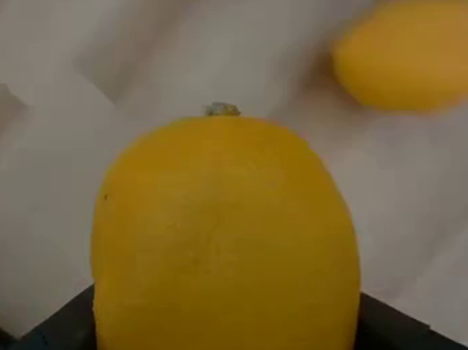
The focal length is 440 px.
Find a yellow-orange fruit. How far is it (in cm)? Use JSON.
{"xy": [220, 279], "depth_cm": 6.9}
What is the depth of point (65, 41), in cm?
21.0
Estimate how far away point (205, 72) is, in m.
0.224
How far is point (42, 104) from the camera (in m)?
0.214
